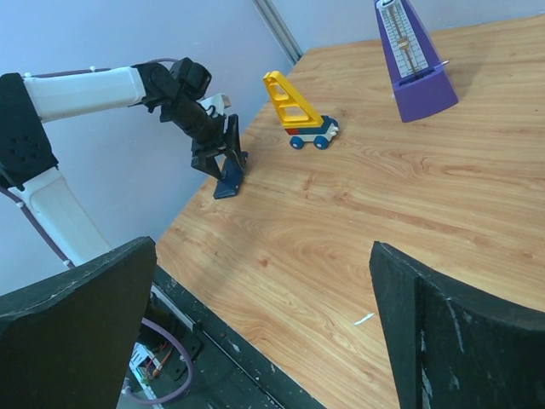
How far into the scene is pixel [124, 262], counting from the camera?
12.1 centimetres
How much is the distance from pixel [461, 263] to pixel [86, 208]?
73.6 centimetres
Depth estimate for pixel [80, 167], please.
78.0 centimetres
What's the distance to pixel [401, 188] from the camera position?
55.1 centimetres
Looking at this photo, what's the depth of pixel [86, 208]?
80.2 centimetres
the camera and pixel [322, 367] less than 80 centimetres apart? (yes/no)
yes
